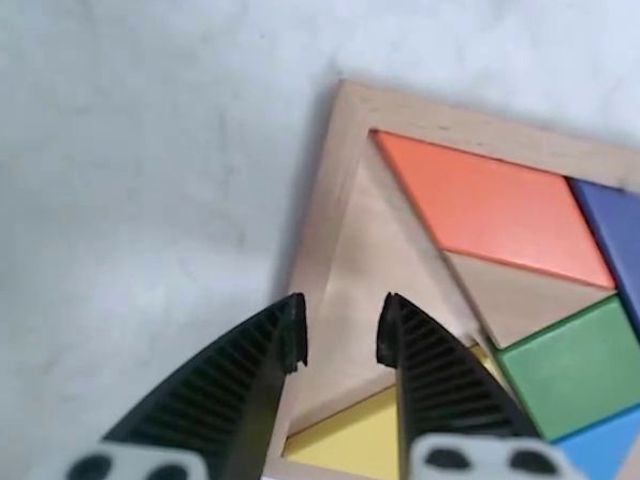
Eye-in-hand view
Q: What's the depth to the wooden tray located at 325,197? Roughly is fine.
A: 12 centimeters
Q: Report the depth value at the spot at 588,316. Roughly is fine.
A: 12 centimeters
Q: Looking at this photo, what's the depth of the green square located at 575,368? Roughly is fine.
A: 13 centimeters
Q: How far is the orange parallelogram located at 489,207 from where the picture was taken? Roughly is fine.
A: 12 centimeters
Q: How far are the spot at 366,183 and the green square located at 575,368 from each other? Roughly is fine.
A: 7 centimeters
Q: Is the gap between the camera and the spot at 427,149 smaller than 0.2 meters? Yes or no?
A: yes
